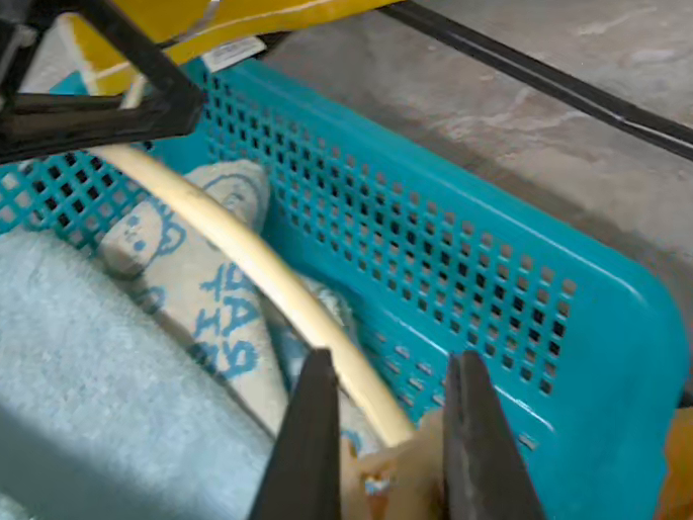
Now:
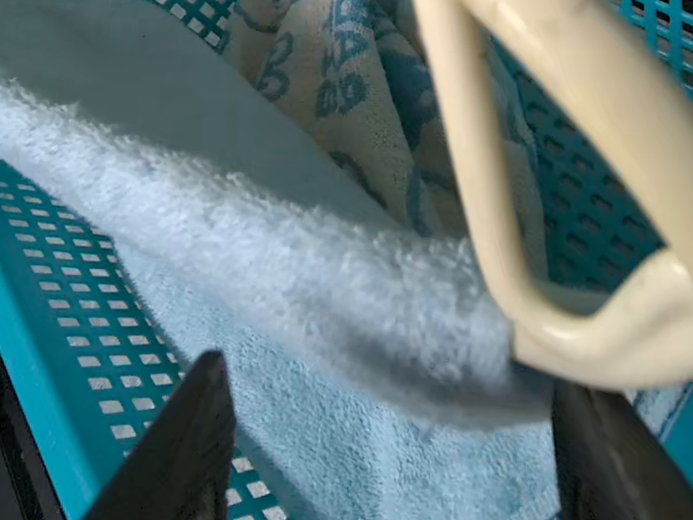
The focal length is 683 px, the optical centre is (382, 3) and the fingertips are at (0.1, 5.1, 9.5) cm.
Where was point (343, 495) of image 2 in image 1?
out of view
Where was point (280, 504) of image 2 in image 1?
out of view
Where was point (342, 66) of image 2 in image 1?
[231, 331]
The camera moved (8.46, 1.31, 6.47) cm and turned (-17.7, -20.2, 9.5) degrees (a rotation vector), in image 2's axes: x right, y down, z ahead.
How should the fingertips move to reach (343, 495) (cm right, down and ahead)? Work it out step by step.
Match in image 1: out of view, so can't triangulate
Depth ≈ 24.1 cm
Right of the camera ≈ -1.4 cm
Down from the camera ≈ 16.2 cm
Offset = (right, down, depth) - fingertips = (-1.4, 16.2, 24.1) - (0.1, 5.1, 9.5) = (-1.5, 11.1, 14.6) cm
Between the fingers? no
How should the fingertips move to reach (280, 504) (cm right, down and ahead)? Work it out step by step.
Match in image 1: out of view, so can't triangulate
Depth ≈ 24.7 cm
Right of the camera ≈ -3.7 cm
Down from the camera ≈ 16.9 cm
Offset = (right, down, depth) - fingertips = (-3.7, 16.9, 24.7) - (0.1, 5.1, 9.5) = (-3.8, 11.8, 15.2) cm
Between the fingers? no
